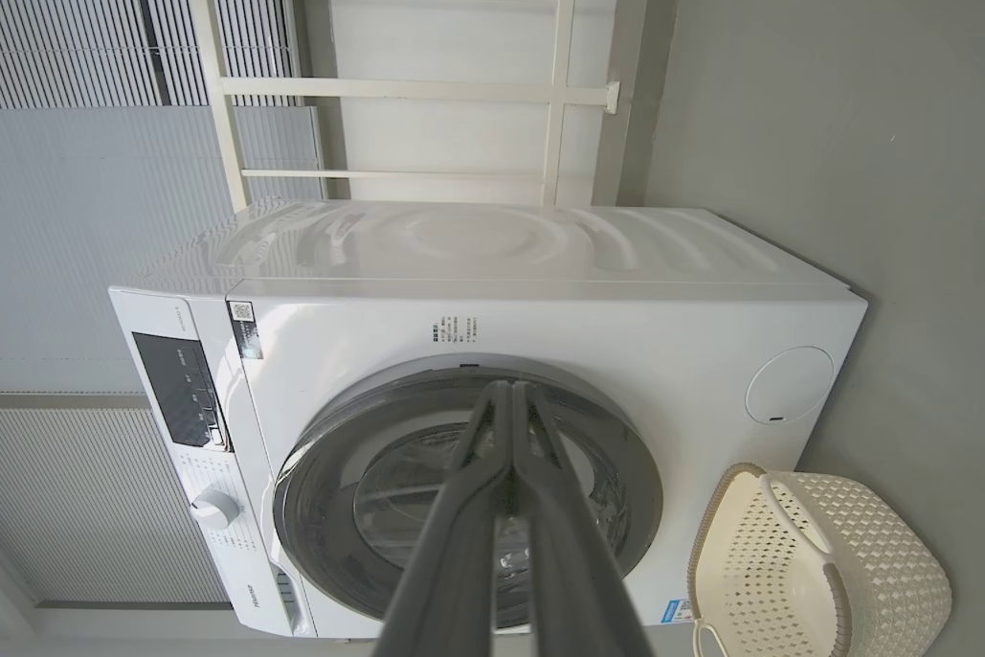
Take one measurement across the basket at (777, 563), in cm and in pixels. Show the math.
True size: about 28.5 cm
Edge pixels: (689, 563), (939, 563)
Size in pixels = 939 - 689 = 250 px
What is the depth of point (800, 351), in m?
0.49
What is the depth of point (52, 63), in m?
1.01
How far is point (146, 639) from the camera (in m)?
1.67
